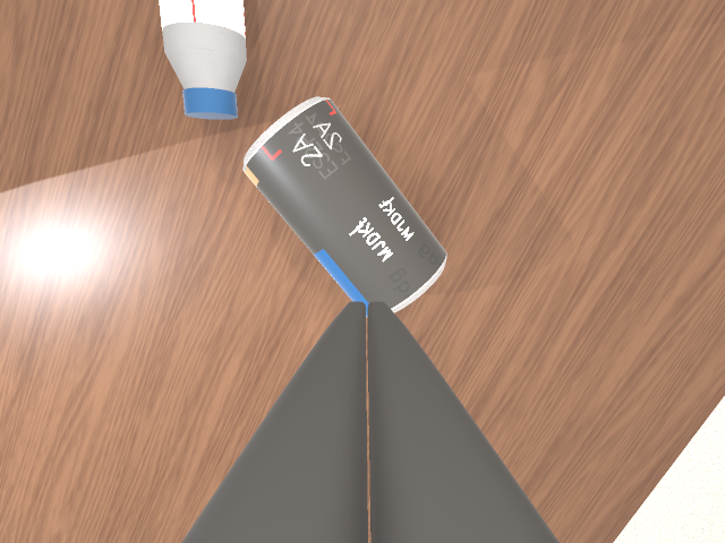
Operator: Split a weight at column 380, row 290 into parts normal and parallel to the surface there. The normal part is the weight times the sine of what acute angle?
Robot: Around 71°
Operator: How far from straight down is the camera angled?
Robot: Around 14°
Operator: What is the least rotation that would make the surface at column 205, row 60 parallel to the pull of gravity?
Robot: Around 61°
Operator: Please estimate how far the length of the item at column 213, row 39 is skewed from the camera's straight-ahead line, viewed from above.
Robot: Around 0°
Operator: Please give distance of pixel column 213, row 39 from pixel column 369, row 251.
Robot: Around 14 cm
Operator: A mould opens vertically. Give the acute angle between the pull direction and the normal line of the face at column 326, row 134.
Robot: Around 36°
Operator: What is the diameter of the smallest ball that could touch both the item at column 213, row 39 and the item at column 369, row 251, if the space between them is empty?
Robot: Around 3 cm
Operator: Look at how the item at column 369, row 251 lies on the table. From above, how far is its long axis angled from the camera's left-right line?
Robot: Around 52°
